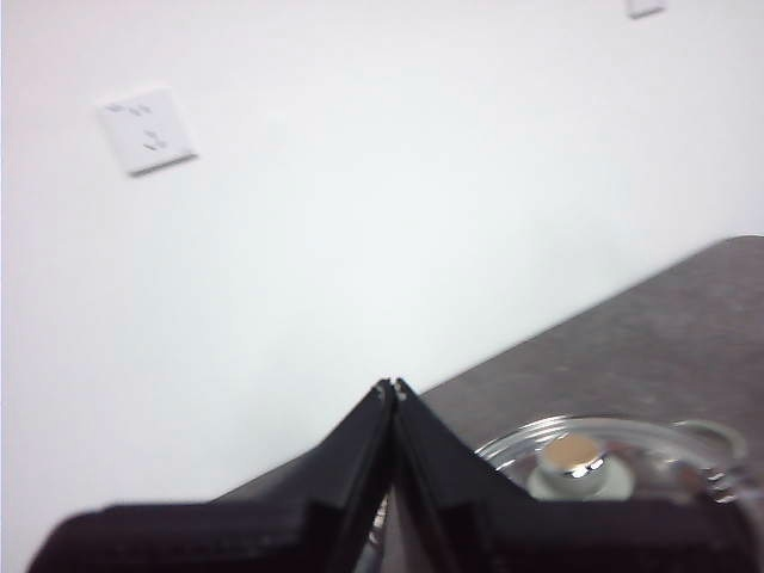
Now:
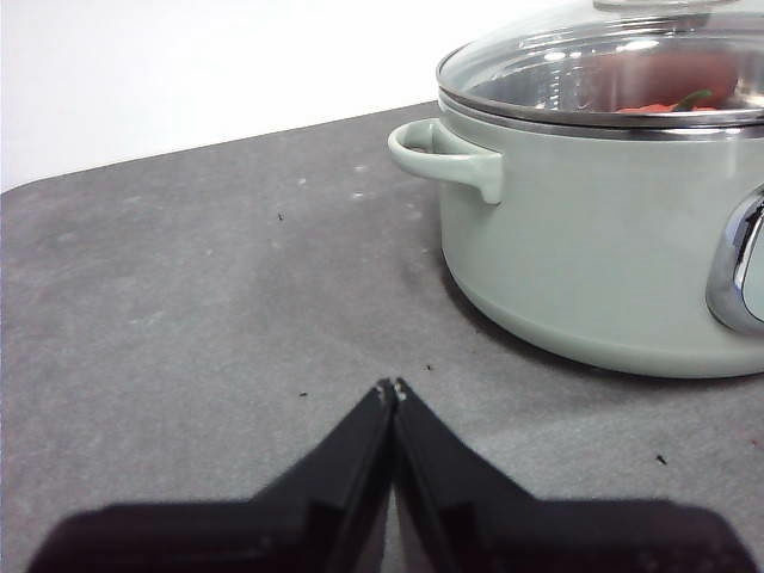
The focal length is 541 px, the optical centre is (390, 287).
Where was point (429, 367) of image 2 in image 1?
out of view
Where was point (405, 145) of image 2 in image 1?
out of view
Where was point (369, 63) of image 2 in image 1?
[322, 384]
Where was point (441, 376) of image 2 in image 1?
out of view
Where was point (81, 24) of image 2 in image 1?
[71, 434]
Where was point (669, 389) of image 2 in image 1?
out of view
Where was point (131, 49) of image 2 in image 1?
[117, 439]
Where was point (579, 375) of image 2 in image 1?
out of view
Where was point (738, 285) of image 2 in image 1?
out of view
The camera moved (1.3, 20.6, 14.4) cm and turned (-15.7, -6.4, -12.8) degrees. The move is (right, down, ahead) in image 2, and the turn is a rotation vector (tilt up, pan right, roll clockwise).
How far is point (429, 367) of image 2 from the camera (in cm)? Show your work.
Match in image 1: out of view, so can't triangulate
Estimated depth ≈ 31.3 cm
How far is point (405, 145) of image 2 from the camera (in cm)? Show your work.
Match in image 1: out of view, so can't triangulate
Estimated depth ≈ 29.2 cm
